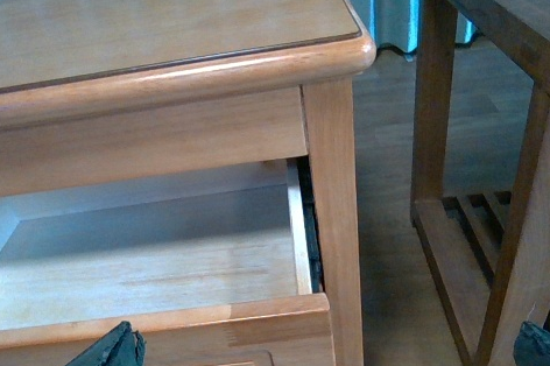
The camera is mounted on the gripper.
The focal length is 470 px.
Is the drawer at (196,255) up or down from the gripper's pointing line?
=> Down.
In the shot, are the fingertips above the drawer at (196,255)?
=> No.
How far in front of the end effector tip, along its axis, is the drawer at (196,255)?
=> About 31.5 centimetres.
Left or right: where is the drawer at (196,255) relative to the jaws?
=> Left.
